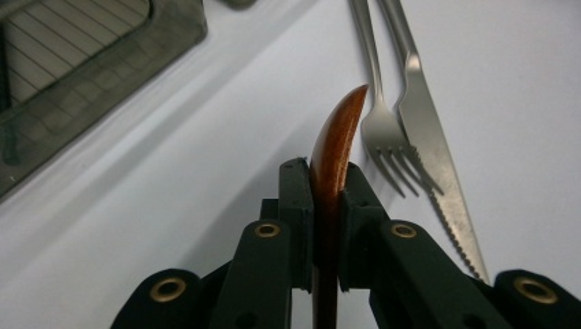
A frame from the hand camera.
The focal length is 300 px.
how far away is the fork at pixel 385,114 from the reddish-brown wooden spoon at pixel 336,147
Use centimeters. Roughly 8.8 cm.
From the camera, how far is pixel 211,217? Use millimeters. Estimated at 138 mm.
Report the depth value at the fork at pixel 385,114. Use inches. Estimated at 6.5 in.
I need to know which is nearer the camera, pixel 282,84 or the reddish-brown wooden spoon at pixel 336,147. Going with the reddish-brown wooden spoon at pixel 336,147.
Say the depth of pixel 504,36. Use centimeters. The camera is 20.0 cm from pixel 504,36.
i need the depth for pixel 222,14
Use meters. Maybe 0.192 m.
